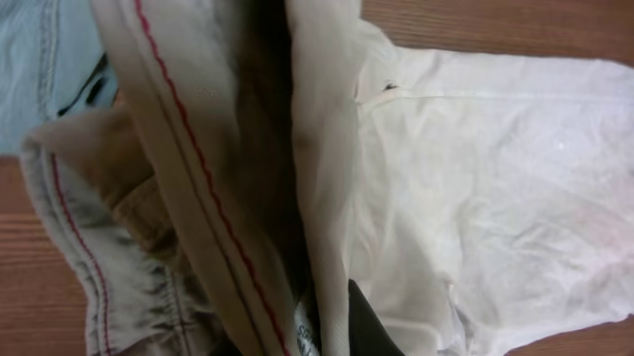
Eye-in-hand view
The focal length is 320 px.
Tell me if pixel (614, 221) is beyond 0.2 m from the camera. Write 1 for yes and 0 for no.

1

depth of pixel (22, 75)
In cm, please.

20.0 cm.

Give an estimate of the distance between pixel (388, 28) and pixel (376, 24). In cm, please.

Somewhere around 1.1 cm.

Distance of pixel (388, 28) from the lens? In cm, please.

Looks like 28.4 cm.

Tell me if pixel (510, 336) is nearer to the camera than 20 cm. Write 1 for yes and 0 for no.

0

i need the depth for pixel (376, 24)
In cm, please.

Around 28.1 cm.

